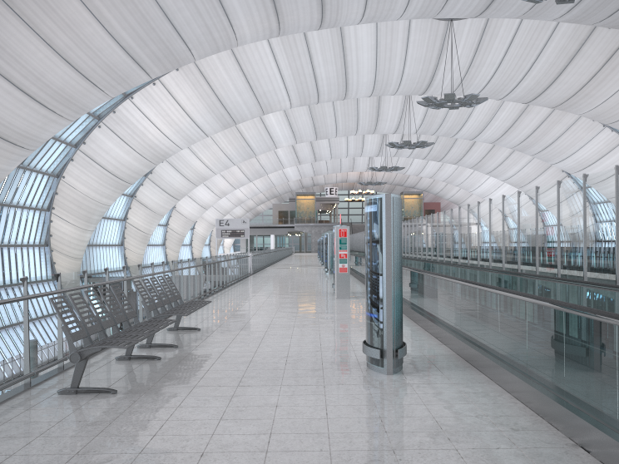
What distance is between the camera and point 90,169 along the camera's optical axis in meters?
46.7

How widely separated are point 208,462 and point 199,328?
25.2 ft

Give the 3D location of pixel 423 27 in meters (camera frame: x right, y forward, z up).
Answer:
(6.69, 43.12, 11.98)

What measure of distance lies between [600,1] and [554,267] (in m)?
25.4

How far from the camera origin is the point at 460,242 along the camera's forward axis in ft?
55.0

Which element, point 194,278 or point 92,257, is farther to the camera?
point 92,257

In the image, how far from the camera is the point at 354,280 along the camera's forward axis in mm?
27577

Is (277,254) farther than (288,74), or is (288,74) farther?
(277,254)

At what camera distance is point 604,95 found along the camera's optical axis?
156ft

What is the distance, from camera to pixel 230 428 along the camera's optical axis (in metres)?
5.46

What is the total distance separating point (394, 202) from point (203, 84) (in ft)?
127

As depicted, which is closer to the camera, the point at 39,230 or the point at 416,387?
the point at 416,387

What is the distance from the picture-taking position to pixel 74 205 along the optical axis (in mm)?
47767

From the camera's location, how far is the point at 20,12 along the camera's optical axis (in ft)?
86.5

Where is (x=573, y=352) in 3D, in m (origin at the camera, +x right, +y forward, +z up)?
(1.90, 5.27, -0.87)

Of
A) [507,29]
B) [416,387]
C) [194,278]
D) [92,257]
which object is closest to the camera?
[416,387]

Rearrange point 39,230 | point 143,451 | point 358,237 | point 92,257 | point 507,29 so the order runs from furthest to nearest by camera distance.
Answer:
point 92,257, point 358,237, point 39,230, point 507,29, point 143,451

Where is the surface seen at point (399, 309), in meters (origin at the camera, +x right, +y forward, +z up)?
(0.96, 7.82, -0.83)

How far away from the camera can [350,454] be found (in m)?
4.75

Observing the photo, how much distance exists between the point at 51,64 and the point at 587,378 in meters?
27.5

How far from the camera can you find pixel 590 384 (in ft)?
16.2

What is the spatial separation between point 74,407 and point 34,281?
1.82 m

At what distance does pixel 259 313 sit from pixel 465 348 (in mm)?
6867
